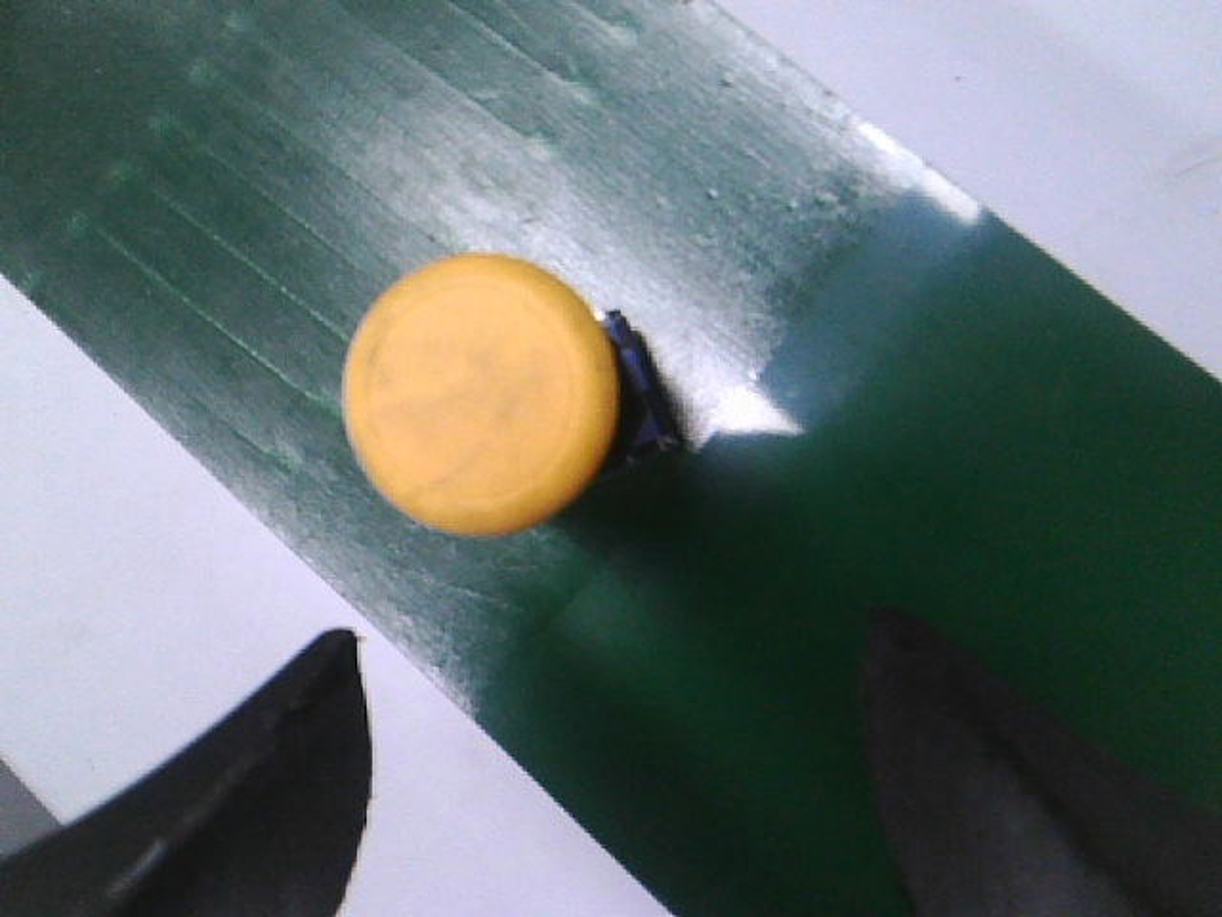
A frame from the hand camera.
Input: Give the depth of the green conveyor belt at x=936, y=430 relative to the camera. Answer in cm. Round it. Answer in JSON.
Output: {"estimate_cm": 19}
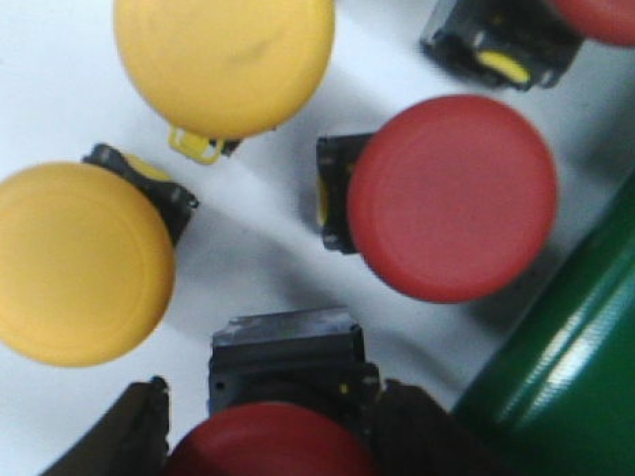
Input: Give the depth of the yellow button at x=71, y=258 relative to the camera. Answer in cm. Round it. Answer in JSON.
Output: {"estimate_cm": 12}
